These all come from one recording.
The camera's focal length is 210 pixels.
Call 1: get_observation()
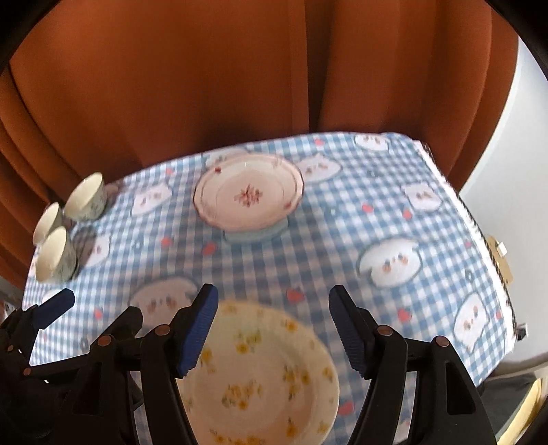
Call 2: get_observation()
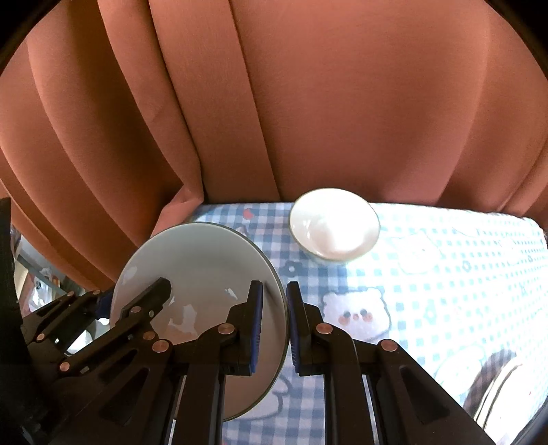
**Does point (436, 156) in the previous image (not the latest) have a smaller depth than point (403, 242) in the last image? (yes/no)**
no

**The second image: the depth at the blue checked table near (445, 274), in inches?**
10.4

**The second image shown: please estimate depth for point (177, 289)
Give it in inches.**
5.7

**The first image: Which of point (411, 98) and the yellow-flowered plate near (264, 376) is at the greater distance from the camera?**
point (411, 98)

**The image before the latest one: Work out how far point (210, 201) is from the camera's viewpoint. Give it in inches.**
13.1

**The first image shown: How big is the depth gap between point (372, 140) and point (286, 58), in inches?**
5.7

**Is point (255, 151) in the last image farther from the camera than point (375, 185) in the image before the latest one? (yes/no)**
no

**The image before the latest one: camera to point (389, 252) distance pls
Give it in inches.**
11.1

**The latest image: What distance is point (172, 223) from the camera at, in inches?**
13.4

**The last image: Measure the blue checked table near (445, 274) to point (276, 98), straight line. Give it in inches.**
14.8

